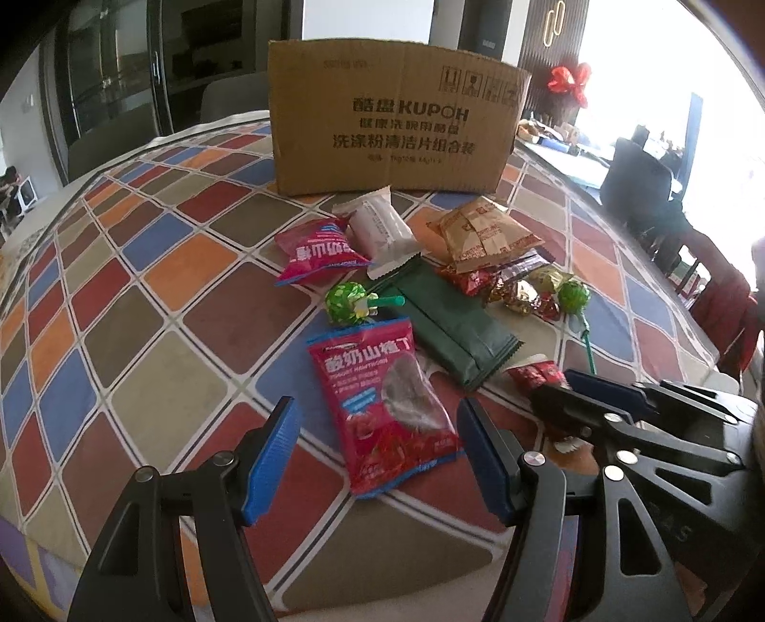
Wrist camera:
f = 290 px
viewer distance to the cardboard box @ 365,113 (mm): 191
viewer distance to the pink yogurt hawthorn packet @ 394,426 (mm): 120
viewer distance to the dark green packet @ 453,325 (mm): 163
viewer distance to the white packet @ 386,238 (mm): 185
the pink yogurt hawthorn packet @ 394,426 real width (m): 0.046
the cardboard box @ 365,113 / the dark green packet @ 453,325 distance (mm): 180
